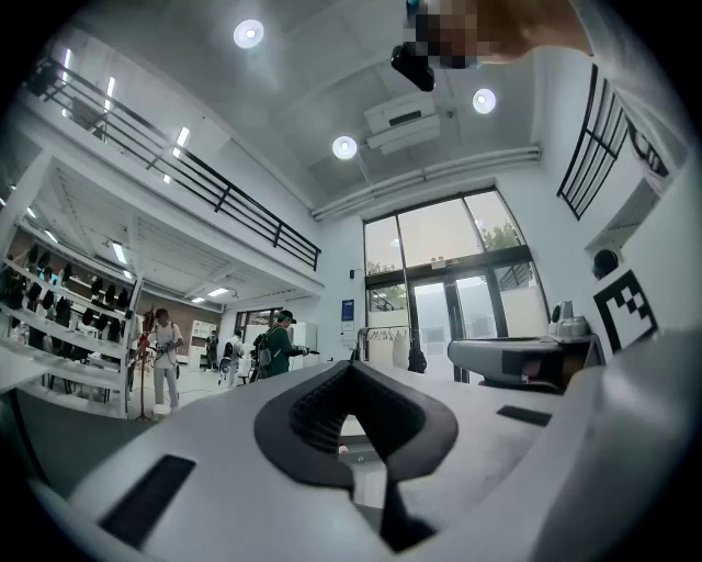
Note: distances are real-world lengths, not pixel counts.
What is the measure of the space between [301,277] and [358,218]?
2191 millimetres

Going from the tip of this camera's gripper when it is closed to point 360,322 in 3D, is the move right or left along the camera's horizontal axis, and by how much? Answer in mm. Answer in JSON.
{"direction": "right", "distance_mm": 225}

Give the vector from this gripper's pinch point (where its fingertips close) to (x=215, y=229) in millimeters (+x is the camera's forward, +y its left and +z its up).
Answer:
(1835, 1913, 779)

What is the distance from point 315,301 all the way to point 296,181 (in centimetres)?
315.4

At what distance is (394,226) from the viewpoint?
13.041 ft

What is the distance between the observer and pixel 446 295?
9.376 ft

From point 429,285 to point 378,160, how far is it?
336.6cm

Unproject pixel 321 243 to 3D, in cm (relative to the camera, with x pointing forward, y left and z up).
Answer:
(455.3, 75.0, 105.3)

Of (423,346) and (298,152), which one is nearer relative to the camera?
(423,346)

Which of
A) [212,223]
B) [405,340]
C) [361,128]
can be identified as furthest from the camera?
[361,128]

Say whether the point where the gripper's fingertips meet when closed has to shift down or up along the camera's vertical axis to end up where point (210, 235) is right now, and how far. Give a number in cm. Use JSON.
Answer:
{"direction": "up", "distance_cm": 68.3}

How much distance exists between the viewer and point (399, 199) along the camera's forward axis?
12.163ft

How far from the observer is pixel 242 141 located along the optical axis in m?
2.498

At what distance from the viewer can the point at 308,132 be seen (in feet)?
10.392

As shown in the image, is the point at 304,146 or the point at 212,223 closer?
the point at 212,223

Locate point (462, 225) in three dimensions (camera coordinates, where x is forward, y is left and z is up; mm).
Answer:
(3111, -2485, 1204)

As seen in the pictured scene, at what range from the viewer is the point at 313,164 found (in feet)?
13.036

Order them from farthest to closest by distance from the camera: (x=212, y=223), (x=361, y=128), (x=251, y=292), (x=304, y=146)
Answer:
(x=251, y=292) > (x=304, y=146) > (x=361, y=128) > (x=212, y=223)

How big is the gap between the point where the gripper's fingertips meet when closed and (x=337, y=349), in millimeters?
3418

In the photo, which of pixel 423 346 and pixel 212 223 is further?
pixel 423 346

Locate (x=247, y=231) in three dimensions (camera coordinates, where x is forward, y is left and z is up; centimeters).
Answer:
(237.8, 163.5, 80.1)

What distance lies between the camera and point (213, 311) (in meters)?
5.464

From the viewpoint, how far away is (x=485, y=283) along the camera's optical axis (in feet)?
8.366

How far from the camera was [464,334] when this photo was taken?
2.470m

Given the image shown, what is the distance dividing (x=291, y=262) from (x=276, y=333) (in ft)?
5.211

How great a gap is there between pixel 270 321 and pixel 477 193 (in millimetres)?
6610

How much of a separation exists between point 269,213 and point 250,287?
2.128 meters
